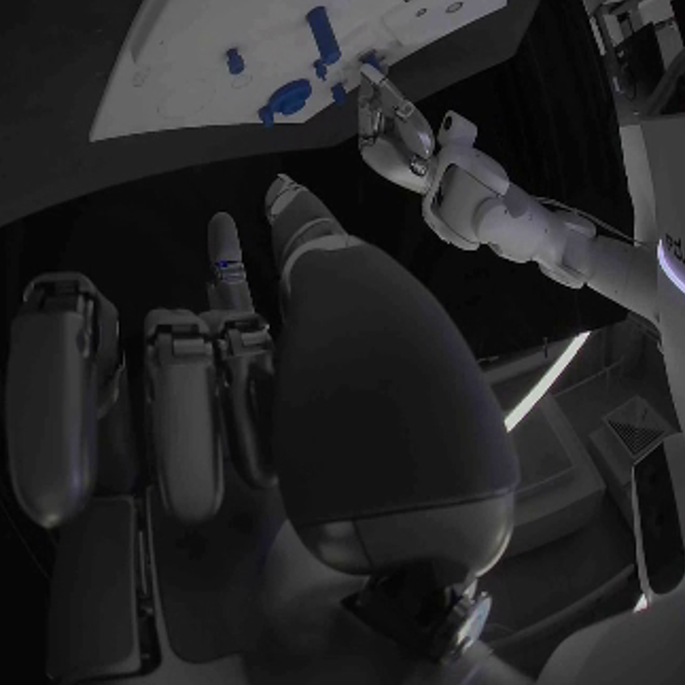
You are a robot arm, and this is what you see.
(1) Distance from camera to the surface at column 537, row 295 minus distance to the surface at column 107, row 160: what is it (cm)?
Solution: roughly 100.3 centimetres
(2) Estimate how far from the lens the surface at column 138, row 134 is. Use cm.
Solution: roughly 22.4 centimetres
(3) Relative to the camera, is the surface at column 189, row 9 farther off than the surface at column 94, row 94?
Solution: no
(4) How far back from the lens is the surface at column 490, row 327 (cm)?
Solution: roughly 127.2 centimetres
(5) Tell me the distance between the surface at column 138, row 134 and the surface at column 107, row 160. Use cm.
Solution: roughly 5.2 centimetres
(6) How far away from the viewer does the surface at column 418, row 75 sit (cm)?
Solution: roughly 46.0 centimetres
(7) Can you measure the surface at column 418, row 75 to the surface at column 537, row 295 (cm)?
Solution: roughly 113.2 centimetres
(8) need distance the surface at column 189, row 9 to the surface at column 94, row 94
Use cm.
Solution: roughly 11.4 centimetres
